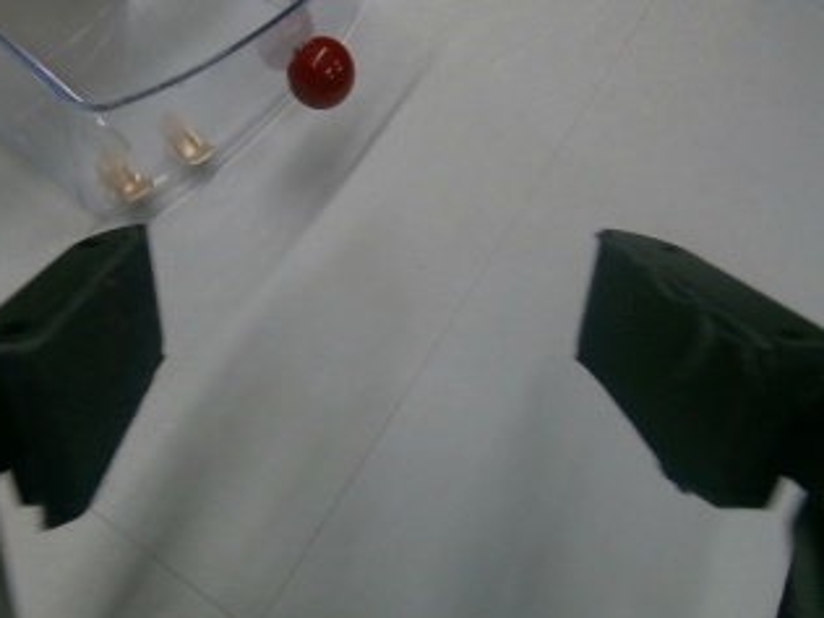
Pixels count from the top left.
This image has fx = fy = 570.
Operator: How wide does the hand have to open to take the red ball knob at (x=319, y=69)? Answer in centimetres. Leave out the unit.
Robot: 1.6
